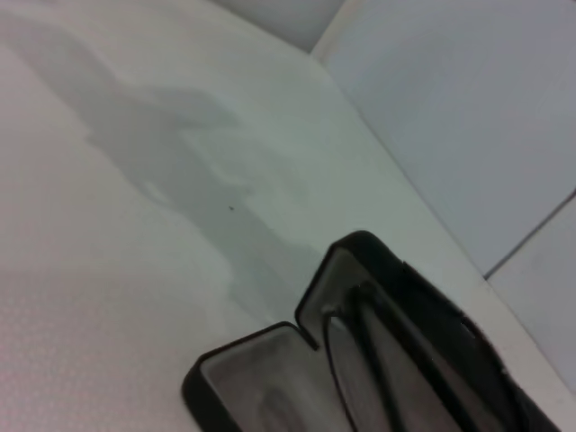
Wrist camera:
Tell me the distance from the viewpoint to the point at 43,183.
The depth is 24.5 centimetres.
The point at 184,218 and the point at 182,247: distance?
~2.4 centimetres
I'd like the distance from the camera to the point at 174,246.
Roughly 26.5 centimetres.
